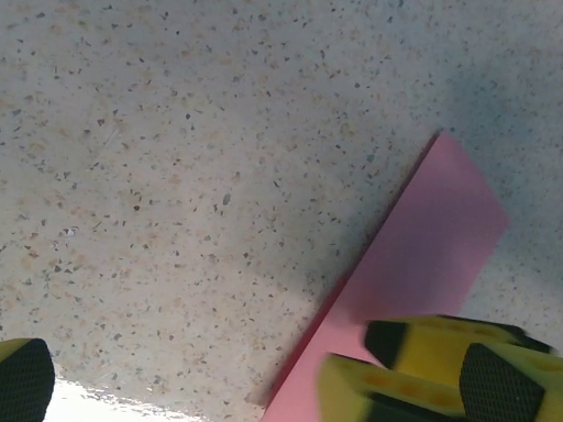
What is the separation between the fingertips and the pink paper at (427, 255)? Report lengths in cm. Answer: Approx. 19.6 cm
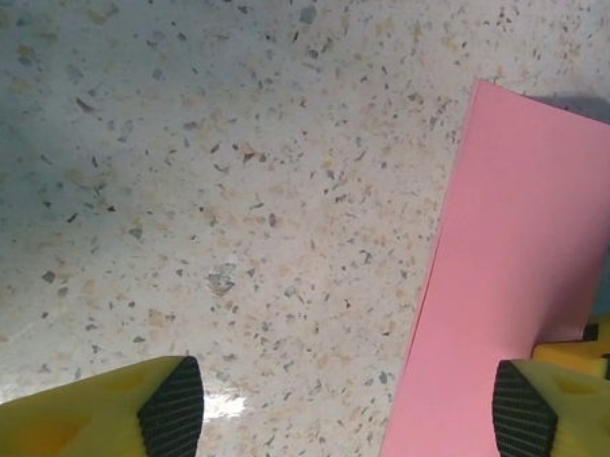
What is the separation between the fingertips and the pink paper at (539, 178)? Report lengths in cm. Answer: Approx. 13.9 cm
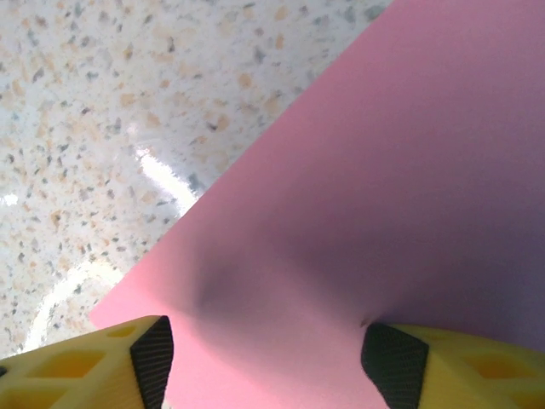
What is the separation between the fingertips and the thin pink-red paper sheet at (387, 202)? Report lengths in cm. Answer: Approx. 4.6 cm
